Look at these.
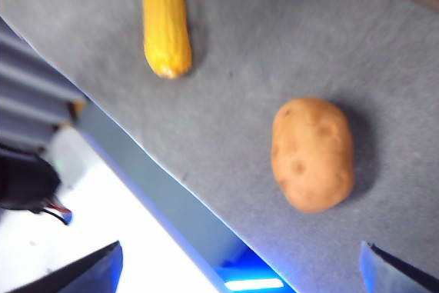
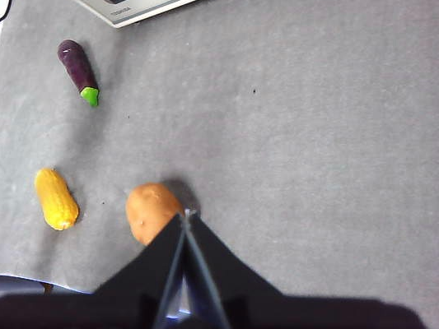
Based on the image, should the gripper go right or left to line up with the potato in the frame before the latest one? right
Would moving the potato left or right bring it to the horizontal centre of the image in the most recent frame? right
